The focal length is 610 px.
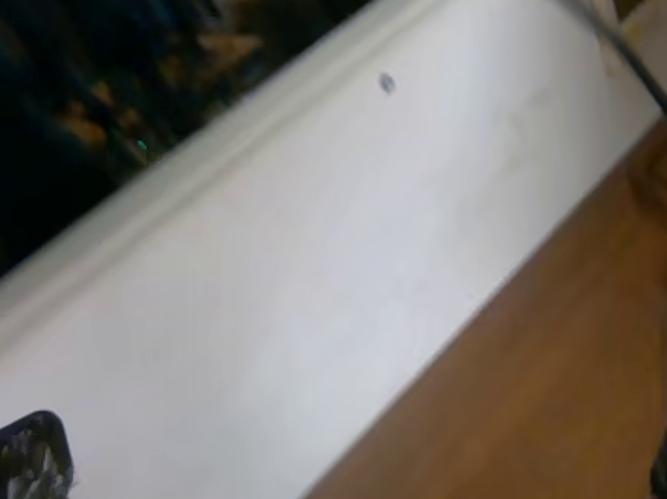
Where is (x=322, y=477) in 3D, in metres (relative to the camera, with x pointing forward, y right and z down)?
(0.719, -0.012, 0.266)

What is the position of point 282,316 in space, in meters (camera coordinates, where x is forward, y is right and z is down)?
(0.636, -0.051, 0.068)

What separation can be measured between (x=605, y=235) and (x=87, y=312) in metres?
0.64

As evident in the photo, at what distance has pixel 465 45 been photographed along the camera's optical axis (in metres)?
0.68

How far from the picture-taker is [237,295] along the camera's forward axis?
60.1 cm

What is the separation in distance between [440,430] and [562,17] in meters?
0.54

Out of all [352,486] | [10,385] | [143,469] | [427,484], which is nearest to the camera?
[10,385]

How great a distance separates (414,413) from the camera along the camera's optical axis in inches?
28.60

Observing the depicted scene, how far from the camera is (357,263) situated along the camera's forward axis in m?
0.67

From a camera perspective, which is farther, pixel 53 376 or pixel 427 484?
pixel 427 484

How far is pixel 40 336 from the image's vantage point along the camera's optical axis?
0.51m

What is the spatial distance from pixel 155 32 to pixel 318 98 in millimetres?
2241

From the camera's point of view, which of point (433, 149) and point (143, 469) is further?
point (433, 149)

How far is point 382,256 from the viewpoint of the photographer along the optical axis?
68.8cm

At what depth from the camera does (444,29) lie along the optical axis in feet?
2.16

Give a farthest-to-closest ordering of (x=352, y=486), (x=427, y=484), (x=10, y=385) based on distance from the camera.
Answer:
(x=352, y=486)
(x=427, y=484)
(x=10, y=385)

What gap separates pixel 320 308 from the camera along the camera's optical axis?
0.66m

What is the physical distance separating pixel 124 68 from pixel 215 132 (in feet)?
7.15

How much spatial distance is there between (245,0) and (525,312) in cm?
241.5

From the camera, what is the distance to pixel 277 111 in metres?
0.58

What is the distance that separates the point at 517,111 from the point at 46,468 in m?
0.75

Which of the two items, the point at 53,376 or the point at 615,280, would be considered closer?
the point at 53,376

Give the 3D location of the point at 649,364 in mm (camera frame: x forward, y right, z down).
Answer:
(623, 333, 122)
